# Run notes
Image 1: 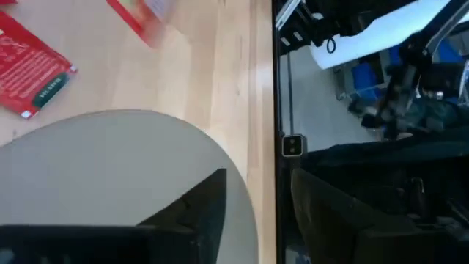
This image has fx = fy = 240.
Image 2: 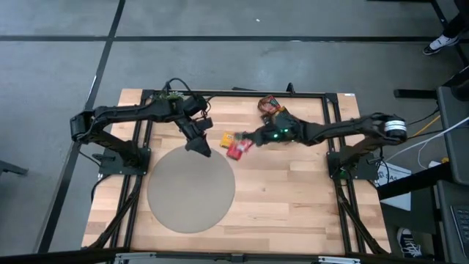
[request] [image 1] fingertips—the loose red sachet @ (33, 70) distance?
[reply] It's 8 inches.
